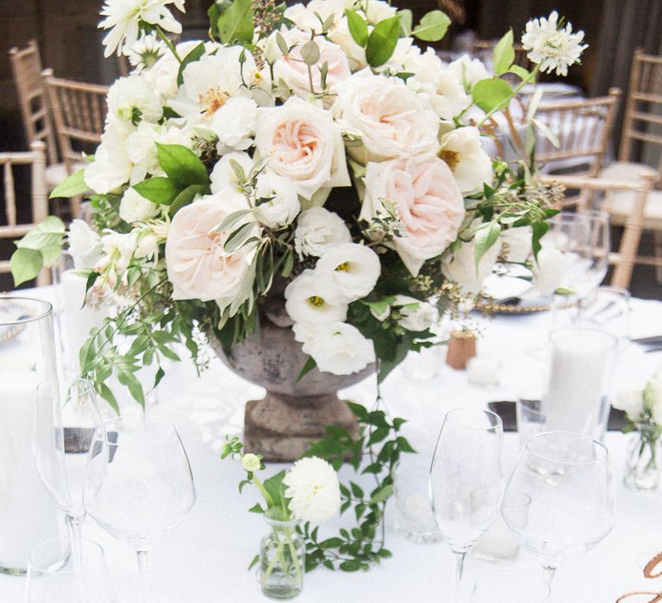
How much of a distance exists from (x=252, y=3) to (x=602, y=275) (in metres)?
0.85

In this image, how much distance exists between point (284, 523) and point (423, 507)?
19cm

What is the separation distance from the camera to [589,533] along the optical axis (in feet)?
2.51

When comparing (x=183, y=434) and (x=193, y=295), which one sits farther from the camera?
(x=183, y=434)

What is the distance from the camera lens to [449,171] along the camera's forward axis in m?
0.92

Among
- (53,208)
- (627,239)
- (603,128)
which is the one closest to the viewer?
(627,239)

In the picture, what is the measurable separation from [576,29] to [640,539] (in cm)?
566

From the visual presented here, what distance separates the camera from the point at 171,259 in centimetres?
86

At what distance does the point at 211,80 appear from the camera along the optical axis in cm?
93

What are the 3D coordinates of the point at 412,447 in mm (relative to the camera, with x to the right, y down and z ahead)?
(111, 199, 1105)

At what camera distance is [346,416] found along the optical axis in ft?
3.66

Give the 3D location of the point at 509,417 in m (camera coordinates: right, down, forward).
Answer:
(0.26, 0.17, 1.20)

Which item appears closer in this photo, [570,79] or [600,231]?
[600,231]

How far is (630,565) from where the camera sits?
913 mm

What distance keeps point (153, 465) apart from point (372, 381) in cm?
63

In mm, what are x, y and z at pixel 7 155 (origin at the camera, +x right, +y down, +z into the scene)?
(-777, -351, 1945)

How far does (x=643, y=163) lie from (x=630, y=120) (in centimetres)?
121

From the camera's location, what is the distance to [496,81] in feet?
3.35

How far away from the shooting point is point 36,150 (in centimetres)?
194

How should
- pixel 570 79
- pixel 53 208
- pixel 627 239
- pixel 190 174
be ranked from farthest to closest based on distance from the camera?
1. pixel 570 79
2. pixel 53 208
3. pixel 627 239
4. pixel 190 174

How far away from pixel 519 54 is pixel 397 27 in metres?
3.98

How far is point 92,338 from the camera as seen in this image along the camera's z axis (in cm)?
94

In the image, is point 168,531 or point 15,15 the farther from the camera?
point 15,15
